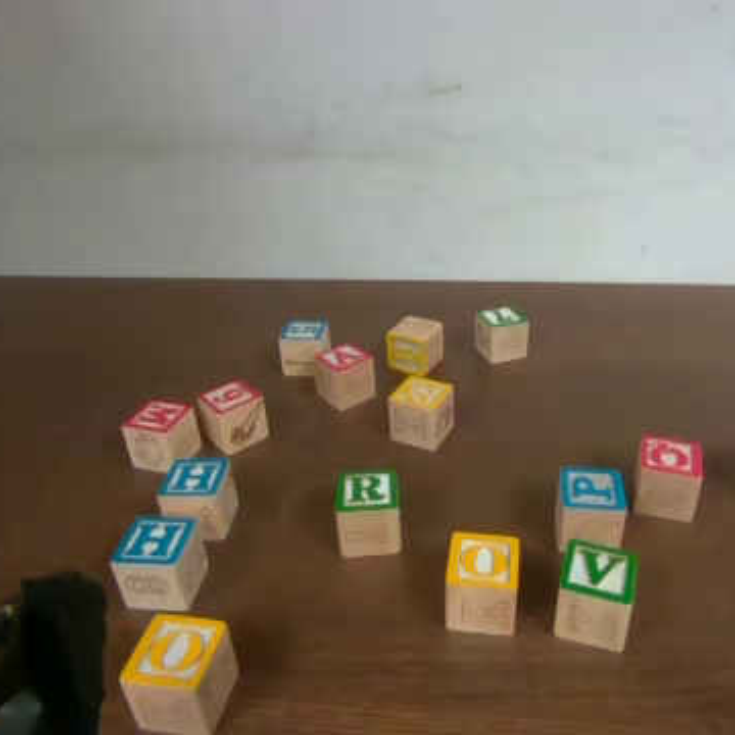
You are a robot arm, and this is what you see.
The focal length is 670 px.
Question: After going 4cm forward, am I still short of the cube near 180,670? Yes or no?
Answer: Yes.

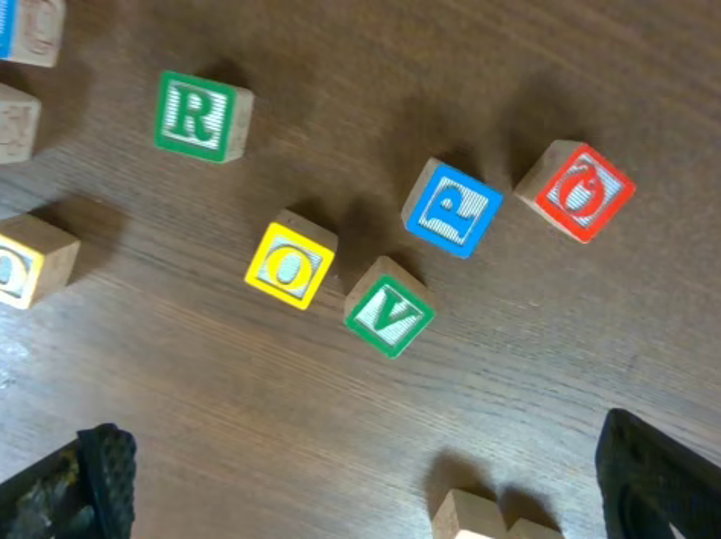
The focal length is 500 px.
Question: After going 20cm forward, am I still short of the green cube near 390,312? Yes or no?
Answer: No.

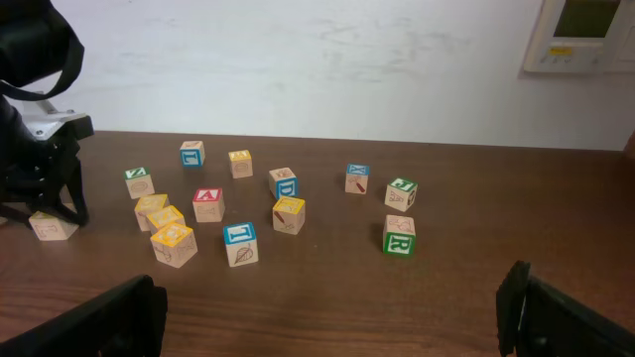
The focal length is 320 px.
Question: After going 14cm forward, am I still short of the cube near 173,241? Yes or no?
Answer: Yes.

